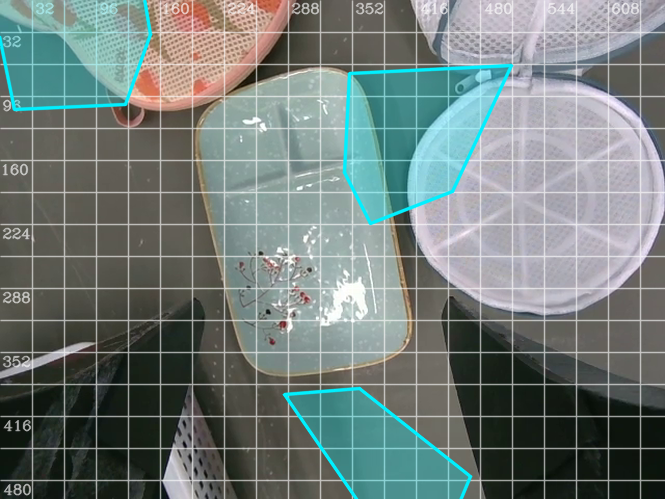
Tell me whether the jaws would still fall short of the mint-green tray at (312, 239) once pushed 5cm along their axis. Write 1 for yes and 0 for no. 1
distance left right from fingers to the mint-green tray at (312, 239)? left 1.1cm
